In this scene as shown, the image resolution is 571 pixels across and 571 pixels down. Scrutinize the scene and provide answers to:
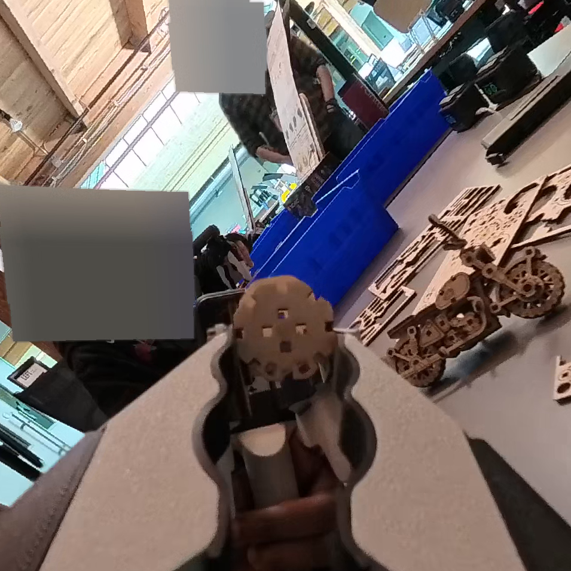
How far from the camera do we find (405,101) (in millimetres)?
1005

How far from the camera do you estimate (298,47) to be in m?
1.96

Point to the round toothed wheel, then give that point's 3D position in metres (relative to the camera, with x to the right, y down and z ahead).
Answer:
(283, 333), at (-0.001, 0.016, 0.142)

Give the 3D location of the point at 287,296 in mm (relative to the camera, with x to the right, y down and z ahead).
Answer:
(0, 6, 146)

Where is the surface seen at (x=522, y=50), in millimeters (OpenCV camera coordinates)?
(331, -311, 755)

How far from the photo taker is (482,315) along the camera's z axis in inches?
11.96

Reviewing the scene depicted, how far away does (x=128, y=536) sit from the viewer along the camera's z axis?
6.7 centimetres

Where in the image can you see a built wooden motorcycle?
(478,302)

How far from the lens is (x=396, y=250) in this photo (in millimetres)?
673

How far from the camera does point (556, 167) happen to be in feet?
1.50

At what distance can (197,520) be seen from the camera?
7.0cm
